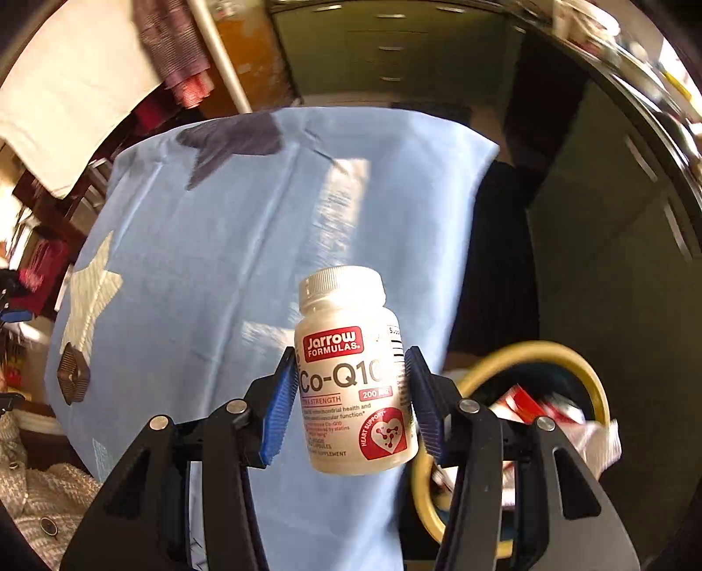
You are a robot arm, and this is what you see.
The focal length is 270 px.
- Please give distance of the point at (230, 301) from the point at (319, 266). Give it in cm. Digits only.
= 8.6
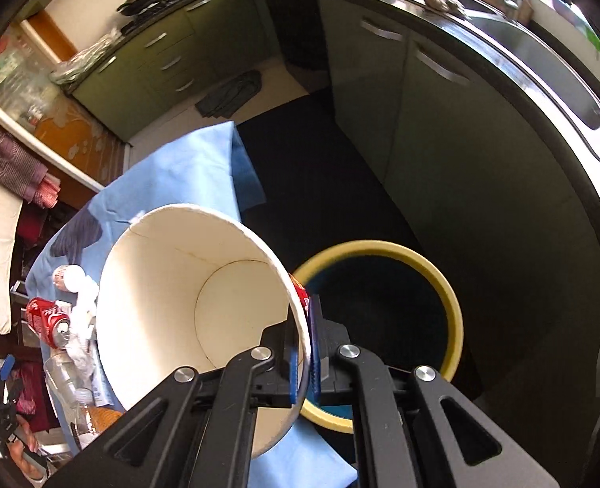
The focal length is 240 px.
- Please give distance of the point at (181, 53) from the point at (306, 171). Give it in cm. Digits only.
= 116.9
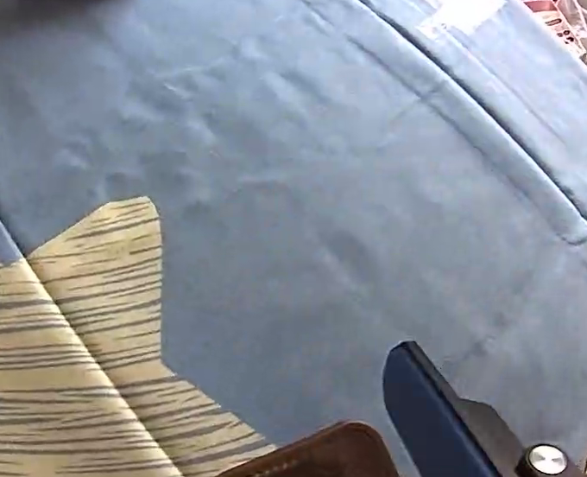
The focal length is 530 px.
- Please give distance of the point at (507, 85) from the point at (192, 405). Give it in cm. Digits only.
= 28.8
